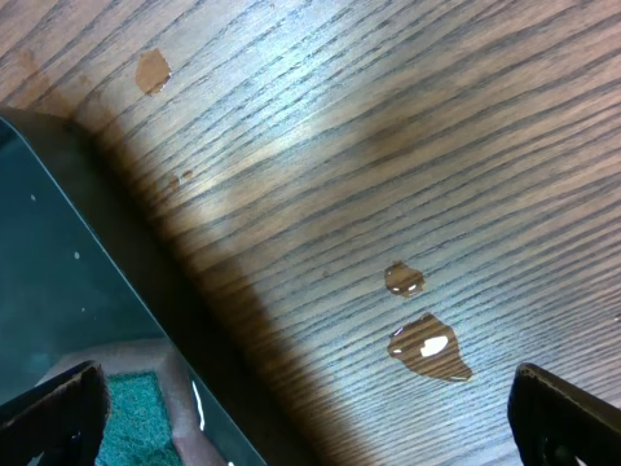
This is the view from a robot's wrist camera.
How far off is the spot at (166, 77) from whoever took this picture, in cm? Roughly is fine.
It's about 15 centimetres away.
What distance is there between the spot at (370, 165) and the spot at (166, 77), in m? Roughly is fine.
approx 0.08 metres
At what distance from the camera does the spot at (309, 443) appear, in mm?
I'd say 197 millimetres.
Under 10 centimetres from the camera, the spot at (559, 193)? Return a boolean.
False
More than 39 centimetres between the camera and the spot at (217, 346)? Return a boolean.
False
